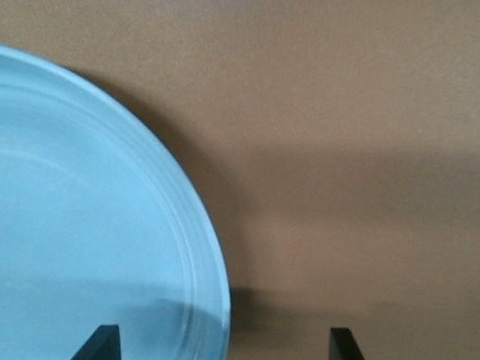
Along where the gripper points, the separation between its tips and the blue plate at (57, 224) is 1 cm.
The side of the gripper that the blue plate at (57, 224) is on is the left.
